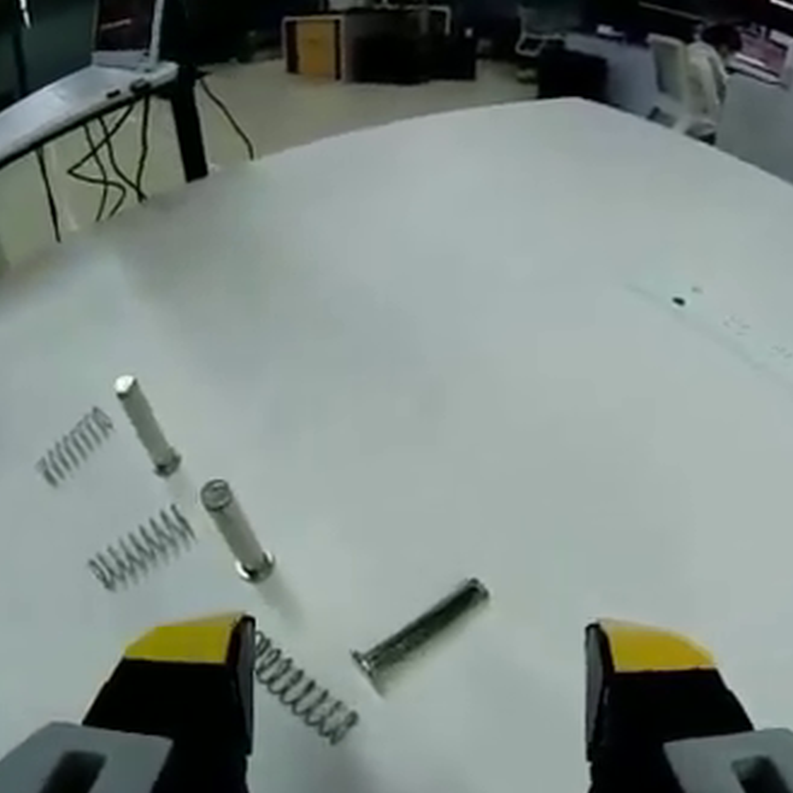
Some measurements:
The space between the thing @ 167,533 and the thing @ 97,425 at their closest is 6.0 centimeters.
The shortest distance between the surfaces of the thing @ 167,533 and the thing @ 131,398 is 2.3 centimeters.
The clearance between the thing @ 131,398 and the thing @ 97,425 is 5.0 centimeters.
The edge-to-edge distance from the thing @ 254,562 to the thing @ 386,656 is 5.0 centimeters.
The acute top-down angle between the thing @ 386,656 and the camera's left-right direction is 39°.
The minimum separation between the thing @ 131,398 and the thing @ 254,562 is 6.9 centimeters.
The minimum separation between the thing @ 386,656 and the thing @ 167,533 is 9.4 centimeters.
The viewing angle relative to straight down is 44°.
